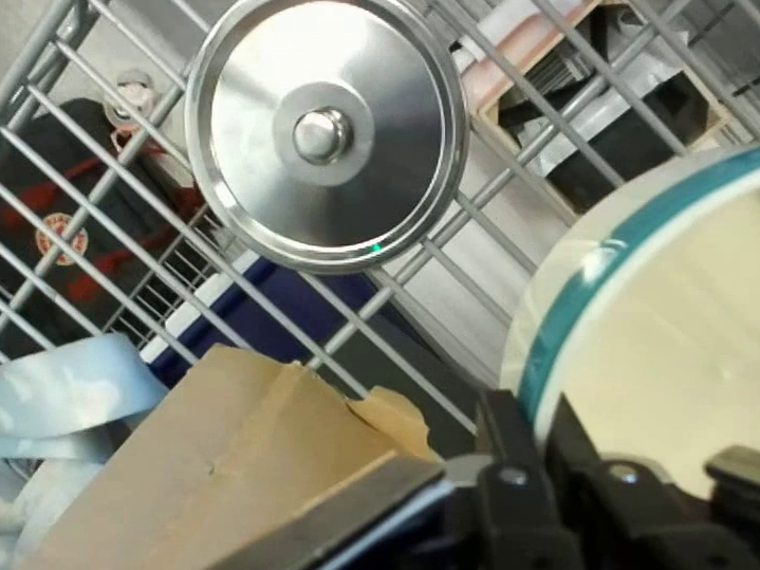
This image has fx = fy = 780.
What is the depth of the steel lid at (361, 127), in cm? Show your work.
Real size ≈ 9.8 cm
Endpoints: (186, 127), (465, 127)
Size in the image = 465 - 186 = 279 px
Depth = focal length * real size / size in the image = 780 * 9.8 / 279 = 27.4 cm
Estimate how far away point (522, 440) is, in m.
0.142
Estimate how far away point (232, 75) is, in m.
0.268
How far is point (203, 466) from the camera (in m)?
0.260
